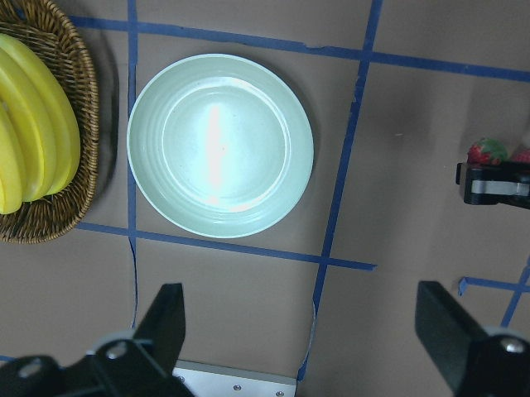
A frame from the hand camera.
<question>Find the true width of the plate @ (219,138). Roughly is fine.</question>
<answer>19 centimeters</answer>
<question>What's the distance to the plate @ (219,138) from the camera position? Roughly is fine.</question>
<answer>42 centimeters</answer>
